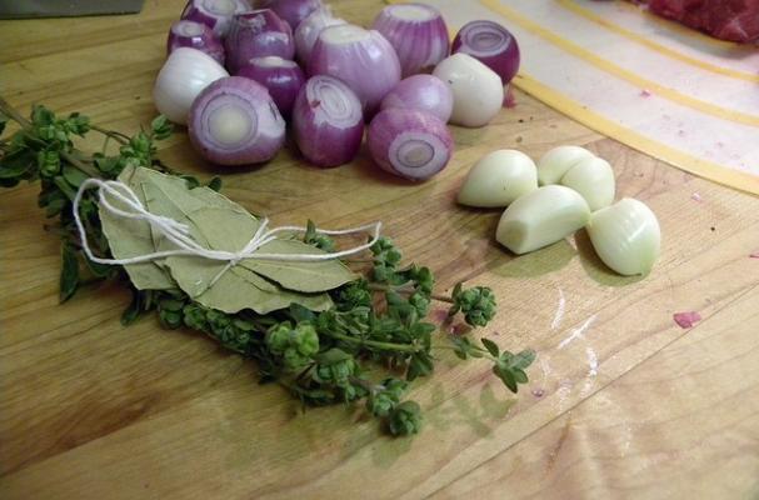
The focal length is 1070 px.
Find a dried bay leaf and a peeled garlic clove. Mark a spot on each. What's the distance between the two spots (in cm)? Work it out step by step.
Dried bay leaf: at (226, 235), depth ~ 30.0 cm
Peeled garlic clove: at (542, 219), depth ~ 32.0 cm
Offset across the image ~ 9.1 cm
Depth offset = 32.0 - 30.0 = 2.0 cm
Straight-line distance = sqrt(offset across the image**2 + depth offset**2) = sqrt(9.1**2 + 2.0**2) = 9.3 cm
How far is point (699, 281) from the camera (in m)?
0.319
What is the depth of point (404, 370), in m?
0.287
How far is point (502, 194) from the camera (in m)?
0.336
